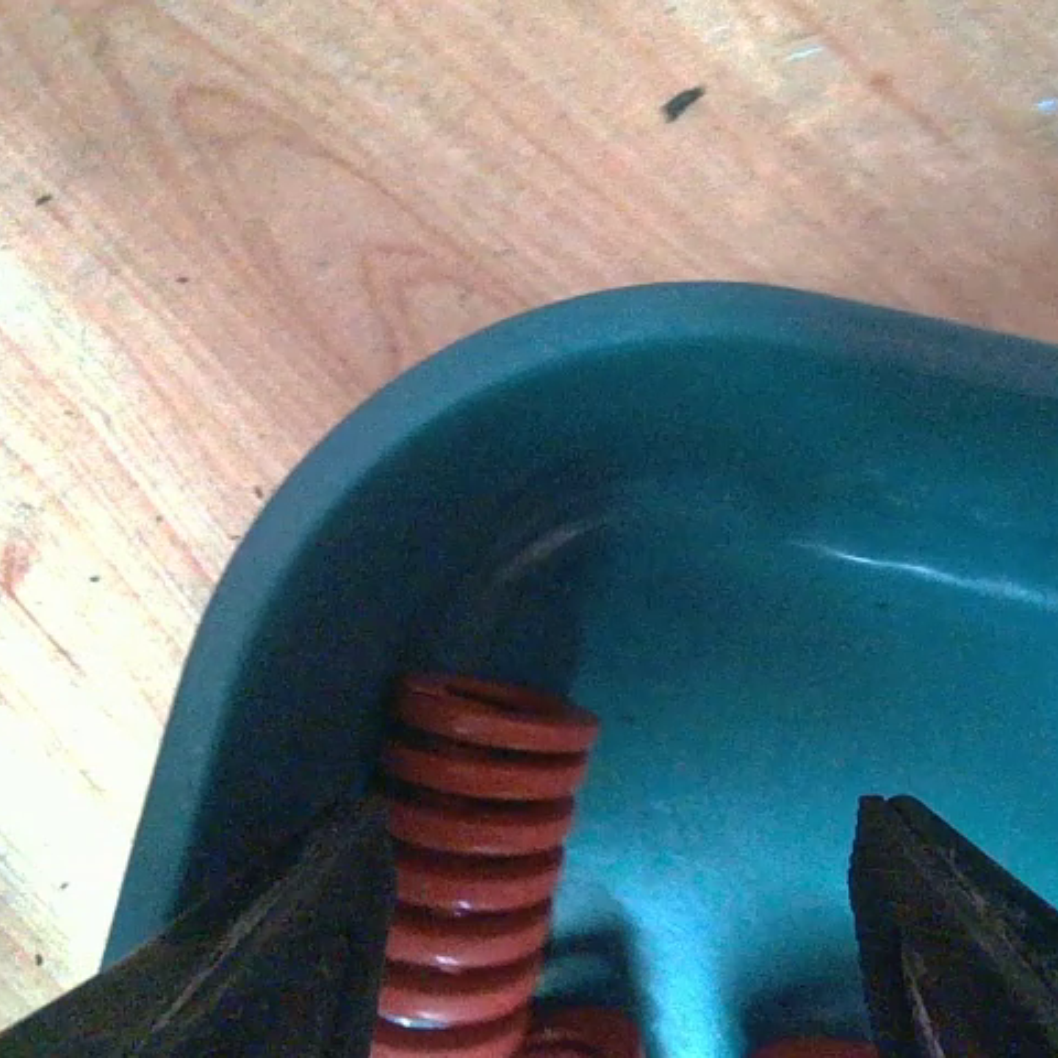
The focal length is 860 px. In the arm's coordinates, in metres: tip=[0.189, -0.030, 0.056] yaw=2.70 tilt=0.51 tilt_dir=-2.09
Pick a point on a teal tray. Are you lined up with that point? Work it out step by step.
Teal tray: pixel (834, 549)
Where the gripper would land: (610, 766)
Error right in the image ≈ 0.036 m
Error up in the image ≈ 0.035 m
Image right, in the arm's axes = (cos(yaw), sin(yaw)) = (cos(2.70), sin(2.70)) = (-0.904, 0.427)
Image up, in the arm's axes = (-sin(yaw), cos(yaw)) = (-0.427, -0.904)
Move = error right × image right + error up × image up = 0.036 × (-0.904, 0.427) + 0.035 × (-0.427, -0.904) = (-0.047, -0.016) m
Goal = tip + move = (0.189, -0.030) + (-0.047, -0.016) = (0.142, -0.046) m
Length of the move = √((-0.047)² + (-0.016)²) = 0.050 m
Lined up (within 0.02 m)? 0.050 ≥ 0.02, so no
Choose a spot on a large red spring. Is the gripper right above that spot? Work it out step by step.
Large red spring: pixel (488, 759)
Where the gripper would land: (610, 766)
Error right in the image ≈ -0.017 m
Error up in the image ≈ 0.005 m
Image right, in the arm's axes = (cos(yaw), sin(yaw)) = (cos(2.70), sin(2.70)) = (-0.904, 0.427)
Image up, in the arm's axes = (-sin(yaw), cos(yaw)) = (-0.427, -0.904)
Move = error right × image right + error up × image up = -0.017 × (-0.904, 0.427) + 0.005 × (-0.427, -0.904) = (0.013, -0.012) m
Goal = tip + move = (0.189, -0.030) + (0.013, -0.012) = (0.202, -0.042) m
Length of the move = √(0.013² + (-0.012)²) = 0.018 m
Lined up (within 0.02 m)? 0.018 < 0.02, so yes
